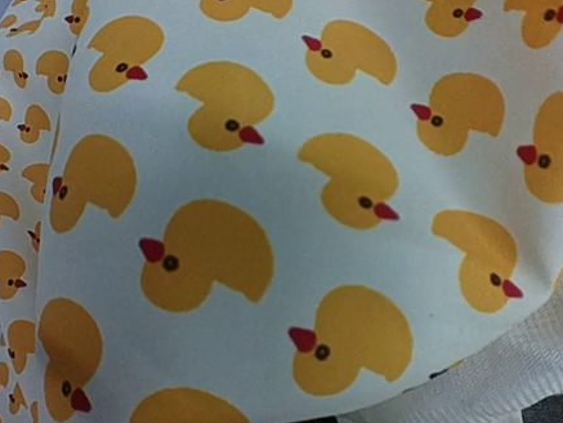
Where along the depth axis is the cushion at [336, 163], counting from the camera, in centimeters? About 6.3 cm.
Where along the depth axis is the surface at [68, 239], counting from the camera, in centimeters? About 5.9 cm.
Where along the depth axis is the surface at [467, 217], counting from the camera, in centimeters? About 6.2 cm.
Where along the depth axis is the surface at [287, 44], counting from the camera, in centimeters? About 7.2 cm.
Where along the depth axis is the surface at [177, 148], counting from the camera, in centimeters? About 6.2 cm.
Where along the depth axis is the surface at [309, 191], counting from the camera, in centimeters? About 6.1 cm.
